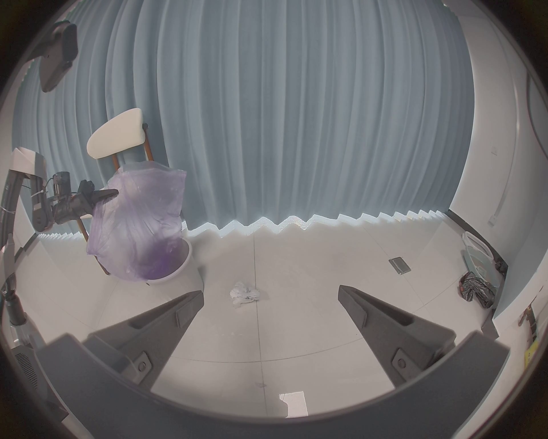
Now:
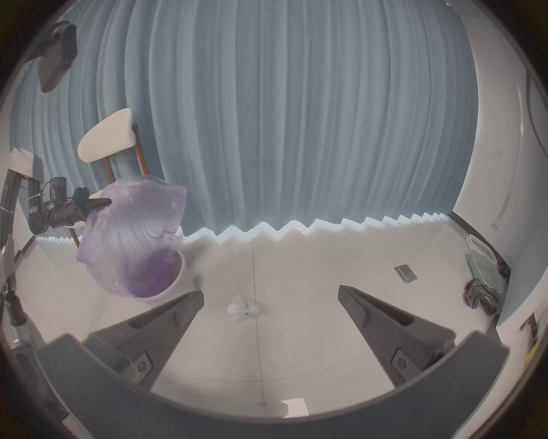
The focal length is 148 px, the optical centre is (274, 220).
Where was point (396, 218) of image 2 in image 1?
[391, 214]
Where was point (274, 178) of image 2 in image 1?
[274, 175]
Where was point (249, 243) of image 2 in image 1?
[250, 237]
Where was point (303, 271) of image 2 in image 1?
[301, 262]
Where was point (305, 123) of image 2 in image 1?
[302, 124]
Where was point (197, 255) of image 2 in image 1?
[201, 246]
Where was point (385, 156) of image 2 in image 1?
[379, 154]
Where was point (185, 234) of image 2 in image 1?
[189, 228]
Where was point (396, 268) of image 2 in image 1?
[390, 260]
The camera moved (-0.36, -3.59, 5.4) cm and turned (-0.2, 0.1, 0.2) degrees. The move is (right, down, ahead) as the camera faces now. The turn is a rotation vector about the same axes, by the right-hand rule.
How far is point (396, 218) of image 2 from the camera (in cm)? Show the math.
Match in image 1: (391, 214)
Lens distortion: too large to triangulate
Depth ~ 97.8 cm
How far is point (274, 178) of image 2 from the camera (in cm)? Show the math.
Match in image 1: (274, 175)
Lens distortion: small
With the camera's turn undone = (274, 175) rotated by (0.2, -0.1, -0.2) degrees = (274, 174)
Shift in y = 174 - 178 = -4 px, too small to triangulate
Depth ~ 73.3 cm
